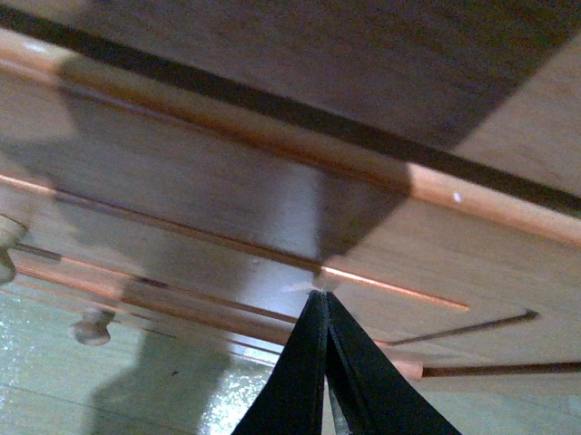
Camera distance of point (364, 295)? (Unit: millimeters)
104 millimeters, roughly.
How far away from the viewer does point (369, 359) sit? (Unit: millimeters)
Maybe 72 millimeters.
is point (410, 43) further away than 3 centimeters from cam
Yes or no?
yes
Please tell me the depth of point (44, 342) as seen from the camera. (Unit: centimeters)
Maybe 41.5 centimeters.
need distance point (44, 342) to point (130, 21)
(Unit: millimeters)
482 millimeters or so.
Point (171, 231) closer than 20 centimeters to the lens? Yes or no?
yes
